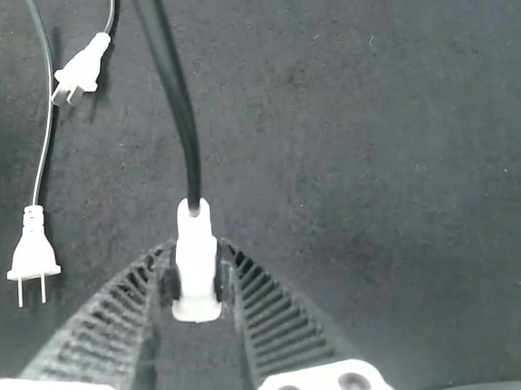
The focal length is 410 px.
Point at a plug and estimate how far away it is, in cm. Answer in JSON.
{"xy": [33, 253], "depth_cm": 21.0}
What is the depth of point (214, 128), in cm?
22.9
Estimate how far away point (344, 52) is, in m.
0.23
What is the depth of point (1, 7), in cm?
26.5
